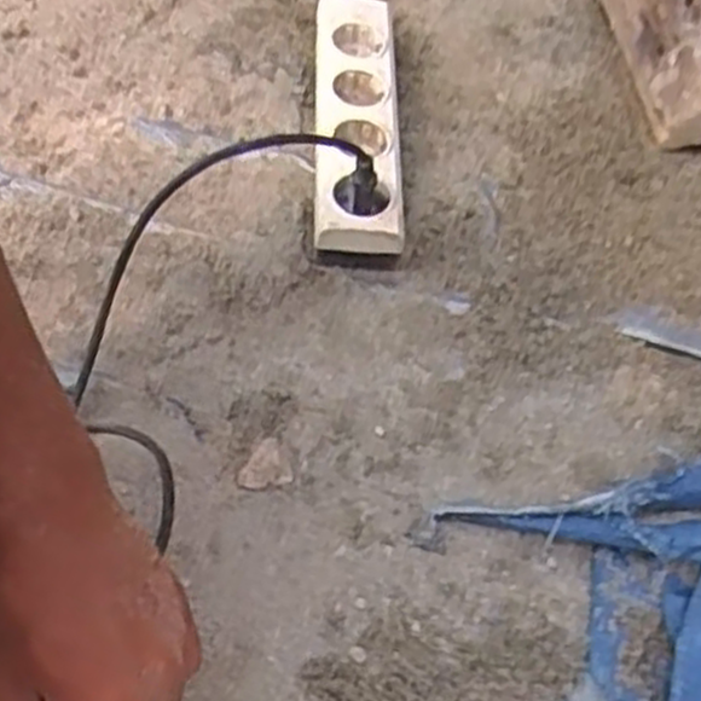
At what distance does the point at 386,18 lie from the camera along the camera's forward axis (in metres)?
0.735

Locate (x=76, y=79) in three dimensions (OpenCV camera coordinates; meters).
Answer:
(-0.212, -0.211, 0.766)

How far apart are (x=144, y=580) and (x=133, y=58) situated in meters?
0.513

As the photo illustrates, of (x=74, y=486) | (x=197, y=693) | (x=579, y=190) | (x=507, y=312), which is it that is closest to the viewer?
(x=74, y=486)

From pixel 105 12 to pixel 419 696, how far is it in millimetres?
589

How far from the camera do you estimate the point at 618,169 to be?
709 mm

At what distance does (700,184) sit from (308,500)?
37.7 centimetres

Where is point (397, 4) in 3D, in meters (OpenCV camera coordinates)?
(0.039, -0.283, 0.792)

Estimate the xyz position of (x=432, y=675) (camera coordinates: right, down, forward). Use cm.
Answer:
(4.6, 18.1, 52.6)

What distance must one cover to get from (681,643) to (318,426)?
251mm

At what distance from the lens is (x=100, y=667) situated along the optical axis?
1.152ft

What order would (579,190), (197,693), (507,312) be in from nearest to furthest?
1. (197,693)
2. (507,312)
3. (579,190)

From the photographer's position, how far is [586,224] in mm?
686

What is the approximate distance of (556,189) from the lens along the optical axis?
70.4 centimetres

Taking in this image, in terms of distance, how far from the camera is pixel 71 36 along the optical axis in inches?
31.05

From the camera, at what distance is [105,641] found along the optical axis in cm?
35.7

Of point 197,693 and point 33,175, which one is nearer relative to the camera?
point 197,693

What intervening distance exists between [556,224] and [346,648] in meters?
0.339

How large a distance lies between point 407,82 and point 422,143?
0.058 meters

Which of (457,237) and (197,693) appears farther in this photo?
(457,237)

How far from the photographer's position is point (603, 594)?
55.5 cm

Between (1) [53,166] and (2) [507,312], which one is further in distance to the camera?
(1) [53,166]

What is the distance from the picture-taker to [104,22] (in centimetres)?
79.3
